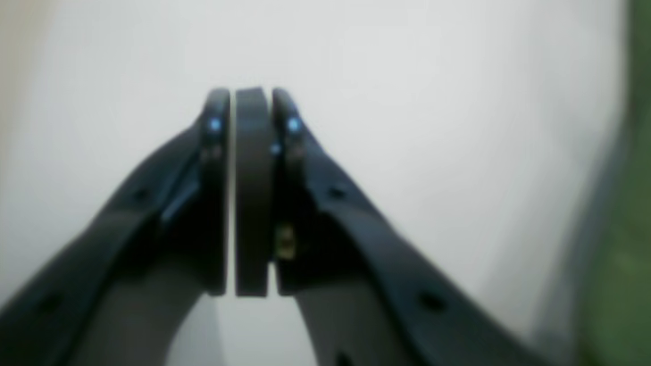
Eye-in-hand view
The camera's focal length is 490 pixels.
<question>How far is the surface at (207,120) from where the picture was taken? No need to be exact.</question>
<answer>about 100 mm</answer>
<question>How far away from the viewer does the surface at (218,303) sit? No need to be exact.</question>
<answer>about 214 mm</answer>
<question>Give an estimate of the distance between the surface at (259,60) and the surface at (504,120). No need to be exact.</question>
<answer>about 113 mm</answer>
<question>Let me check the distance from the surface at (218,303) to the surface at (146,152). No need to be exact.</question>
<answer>about 77 mm</answer>
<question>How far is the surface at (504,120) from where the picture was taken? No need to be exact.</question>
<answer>about 227 mm</answer>
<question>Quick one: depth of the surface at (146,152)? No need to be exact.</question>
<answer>about 219 mm</answer>
